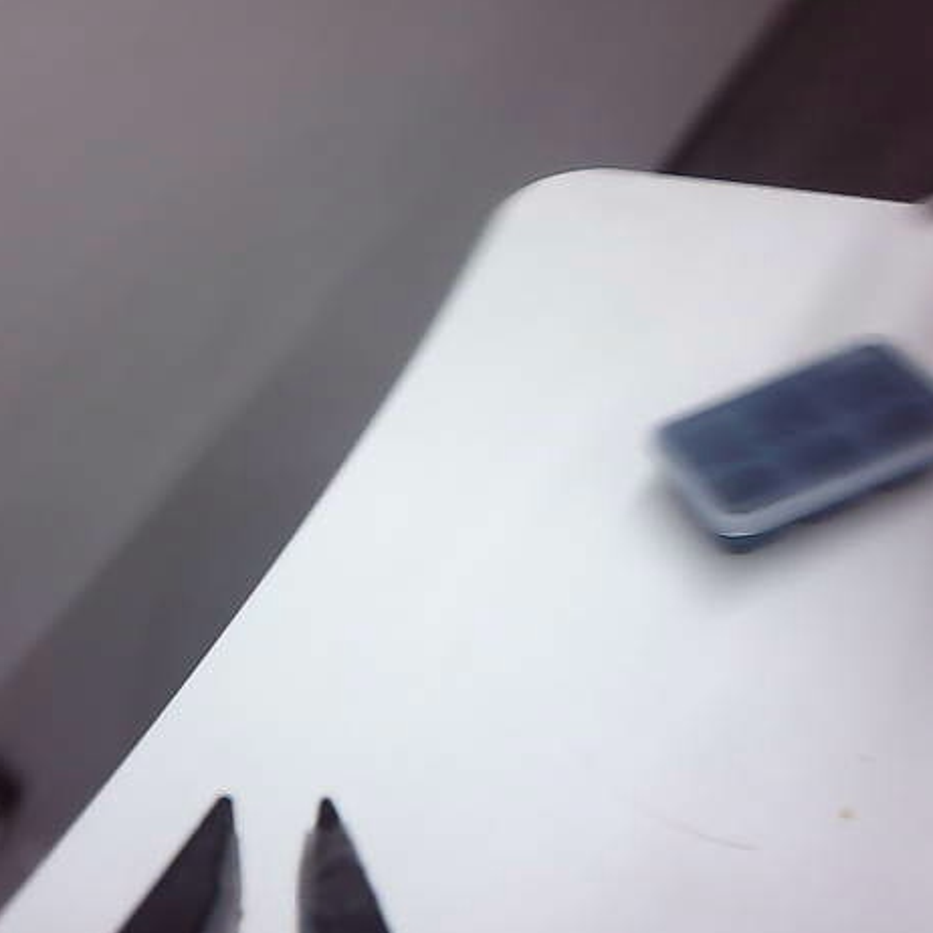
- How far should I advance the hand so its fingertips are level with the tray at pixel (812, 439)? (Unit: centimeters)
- approximately 27.6 centimeters
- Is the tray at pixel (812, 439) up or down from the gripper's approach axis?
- down
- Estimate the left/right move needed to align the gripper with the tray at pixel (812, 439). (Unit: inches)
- 7.6 inches to the right
